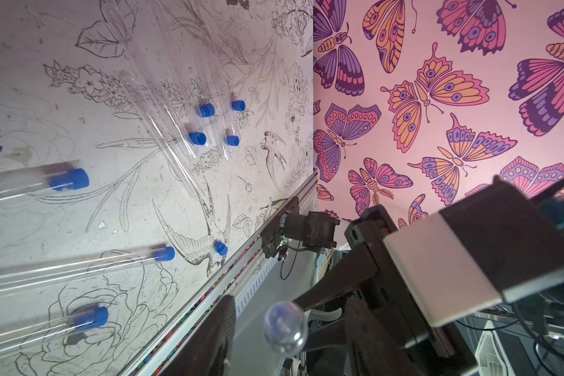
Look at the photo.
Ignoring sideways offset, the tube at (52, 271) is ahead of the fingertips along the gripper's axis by 64 millimeters.
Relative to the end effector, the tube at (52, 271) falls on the left.
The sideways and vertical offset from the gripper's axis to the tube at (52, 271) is 197 millimeters to the left and 49 millimeters down.
